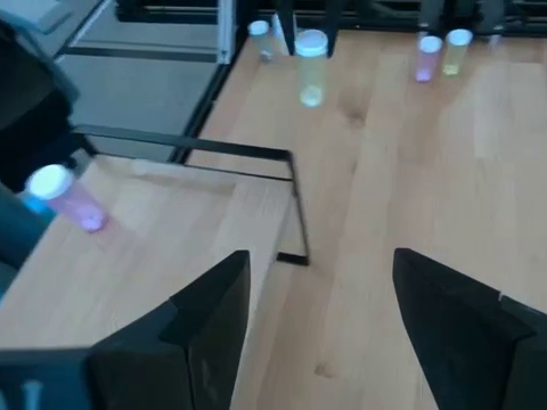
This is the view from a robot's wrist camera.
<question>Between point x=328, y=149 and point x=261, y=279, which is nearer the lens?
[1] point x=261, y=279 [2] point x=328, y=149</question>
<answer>1</answer>
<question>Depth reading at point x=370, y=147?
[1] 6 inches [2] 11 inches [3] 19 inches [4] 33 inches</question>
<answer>3</answer>
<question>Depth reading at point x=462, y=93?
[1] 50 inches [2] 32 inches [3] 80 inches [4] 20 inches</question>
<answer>4</answer>
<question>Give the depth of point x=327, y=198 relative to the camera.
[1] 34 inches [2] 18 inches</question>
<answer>2</answer>
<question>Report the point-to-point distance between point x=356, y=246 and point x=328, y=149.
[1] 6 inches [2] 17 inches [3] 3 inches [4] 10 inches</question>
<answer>1</answer>
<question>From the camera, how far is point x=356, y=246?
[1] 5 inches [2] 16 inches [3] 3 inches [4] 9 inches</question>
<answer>2</answer>
